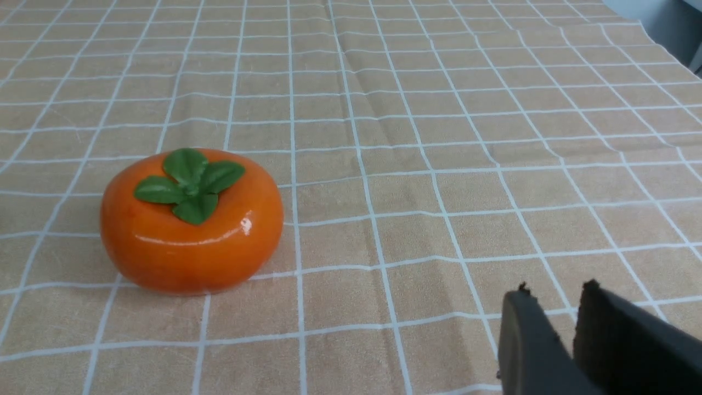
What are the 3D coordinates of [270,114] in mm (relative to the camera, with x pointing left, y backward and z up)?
(73, -402, 75)

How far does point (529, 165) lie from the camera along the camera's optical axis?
0.36m

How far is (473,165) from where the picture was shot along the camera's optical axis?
359 millimetres

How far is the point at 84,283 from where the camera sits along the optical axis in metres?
0.27

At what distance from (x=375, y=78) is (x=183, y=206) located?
0.26m

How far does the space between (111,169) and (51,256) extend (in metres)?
0.08

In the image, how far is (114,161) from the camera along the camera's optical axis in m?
0.35

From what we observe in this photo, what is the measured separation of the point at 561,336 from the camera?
0.836 feet

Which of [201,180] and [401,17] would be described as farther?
[401,17]

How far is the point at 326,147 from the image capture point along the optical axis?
1.214ft

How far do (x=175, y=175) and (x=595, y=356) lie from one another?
21.2cm

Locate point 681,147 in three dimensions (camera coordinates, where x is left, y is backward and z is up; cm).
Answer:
(-24.5, -38.3, 4.6)

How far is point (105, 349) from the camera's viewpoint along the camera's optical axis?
0.24 meters

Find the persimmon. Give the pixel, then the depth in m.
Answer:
[192, 219], 0.231 m

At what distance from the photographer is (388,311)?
262 mm

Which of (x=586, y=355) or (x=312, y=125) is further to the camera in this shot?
(x=312, y=125)

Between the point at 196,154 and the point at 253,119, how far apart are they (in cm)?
14.0

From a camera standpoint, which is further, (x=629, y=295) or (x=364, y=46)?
(x=364, y=46)
